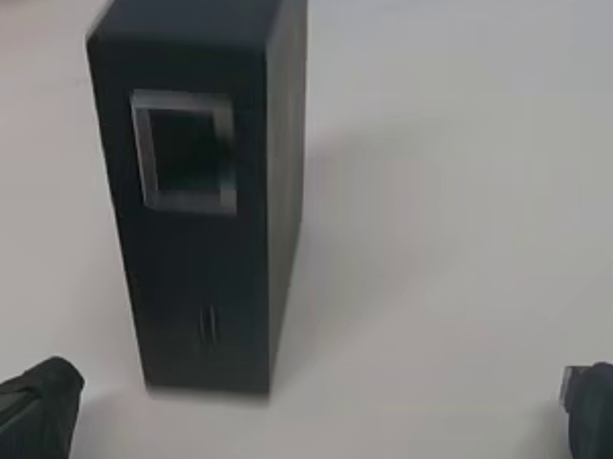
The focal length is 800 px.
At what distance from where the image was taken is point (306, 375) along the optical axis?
4.84 inches

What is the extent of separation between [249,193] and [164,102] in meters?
0.015

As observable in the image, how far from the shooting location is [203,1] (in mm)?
93

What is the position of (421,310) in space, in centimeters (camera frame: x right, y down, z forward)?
(1.9, 1.4, 13.4)

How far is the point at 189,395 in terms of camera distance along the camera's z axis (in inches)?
4.67

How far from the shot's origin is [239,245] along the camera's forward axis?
0.100m

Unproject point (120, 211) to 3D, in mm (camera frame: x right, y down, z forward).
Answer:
(-23, -2, 96)

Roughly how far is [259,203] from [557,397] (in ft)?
0.180

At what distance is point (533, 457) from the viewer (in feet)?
0.359

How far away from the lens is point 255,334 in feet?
0.354

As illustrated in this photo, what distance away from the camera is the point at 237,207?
97 mm

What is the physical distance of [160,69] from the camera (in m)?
0.089

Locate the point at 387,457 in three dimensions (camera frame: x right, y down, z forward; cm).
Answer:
(1.1, 3.2, 11.0)

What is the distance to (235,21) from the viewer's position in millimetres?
90

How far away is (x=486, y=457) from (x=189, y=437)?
42mm
